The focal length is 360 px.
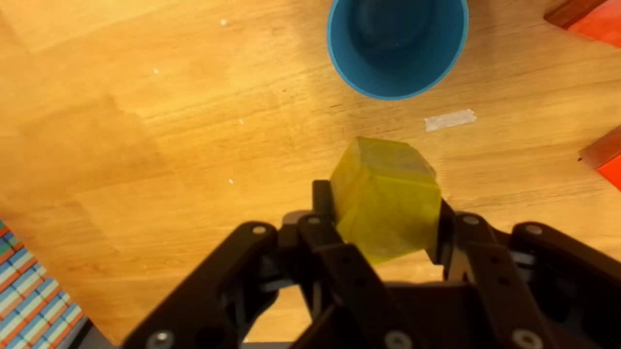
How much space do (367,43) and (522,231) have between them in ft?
0.675

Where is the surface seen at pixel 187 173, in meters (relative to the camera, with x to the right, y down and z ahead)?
(-0.133, -0.003, 0.383)

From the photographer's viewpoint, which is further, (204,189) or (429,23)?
(204,189)

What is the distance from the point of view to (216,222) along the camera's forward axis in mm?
413

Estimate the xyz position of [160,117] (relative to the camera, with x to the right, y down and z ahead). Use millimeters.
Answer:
(-149, -58, 353)

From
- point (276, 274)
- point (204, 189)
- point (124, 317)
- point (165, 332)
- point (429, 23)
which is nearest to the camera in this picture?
point (165, 332)

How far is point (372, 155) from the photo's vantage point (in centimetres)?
14.6

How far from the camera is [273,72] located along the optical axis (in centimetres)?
30.9

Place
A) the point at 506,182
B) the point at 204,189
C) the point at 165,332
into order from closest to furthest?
the point at 165,332 → the point at 506,182 → the point at 204,189

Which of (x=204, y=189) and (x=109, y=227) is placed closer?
(x=204, y=189)

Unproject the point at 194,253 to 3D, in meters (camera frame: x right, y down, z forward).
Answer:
(-0.147, 0.098, 0.448)

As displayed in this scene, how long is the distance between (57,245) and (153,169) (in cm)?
23.1

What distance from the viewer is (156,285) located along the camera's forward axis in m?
0.498

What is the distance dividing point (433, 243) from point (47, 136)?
430 mm

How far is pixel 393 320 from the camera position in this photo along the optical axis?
0.242 ft

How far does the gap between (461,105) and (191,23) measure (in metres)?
0.235

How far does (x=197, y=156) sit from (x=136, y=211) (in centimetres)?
12.6

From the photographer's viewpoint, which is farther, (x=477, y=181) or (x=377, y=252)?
(x=477, y=181)

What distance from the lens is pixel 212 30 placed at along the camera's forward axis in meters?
0.299

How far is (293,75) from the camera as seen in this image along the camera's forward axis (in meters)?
0.307

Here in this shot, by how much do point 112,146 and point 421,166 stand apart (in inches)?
13.89

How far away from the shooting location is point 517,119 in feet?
0.960

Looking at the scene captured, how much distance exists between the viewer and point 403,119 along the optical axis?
1.015 ft
